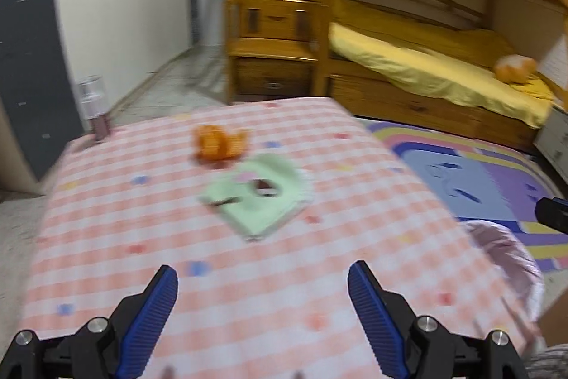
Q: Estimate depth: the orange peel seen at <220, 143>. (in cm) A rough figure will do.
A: 29 centimeters
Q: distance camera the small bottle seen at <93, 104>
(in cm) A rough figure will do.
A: 32 centimeters
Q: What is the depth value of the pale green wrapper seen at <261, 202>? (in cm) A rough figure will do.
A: 25 centimeters
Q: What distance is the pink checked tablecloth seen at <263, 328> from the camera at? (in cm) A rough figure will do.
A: 18 centimeters
